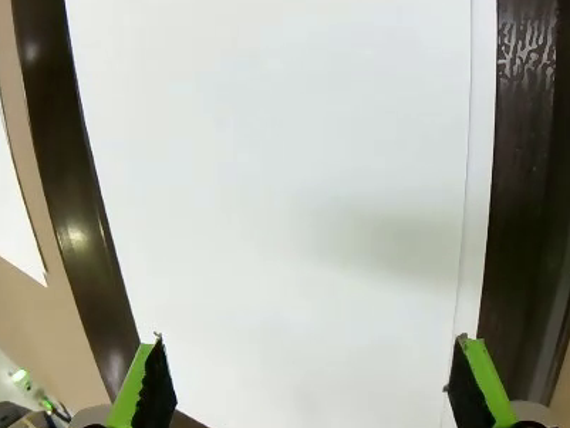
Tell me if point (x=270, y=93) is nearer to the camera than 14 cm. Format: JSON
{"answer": false}

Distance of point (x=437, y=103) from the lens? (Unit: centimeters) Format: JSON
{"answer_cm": 16.0}

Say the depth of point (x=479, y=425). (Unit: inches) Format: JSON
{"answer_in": 4.0}

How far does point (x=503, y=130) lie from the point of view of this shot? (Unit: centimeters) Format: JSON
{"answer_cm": 15.0}

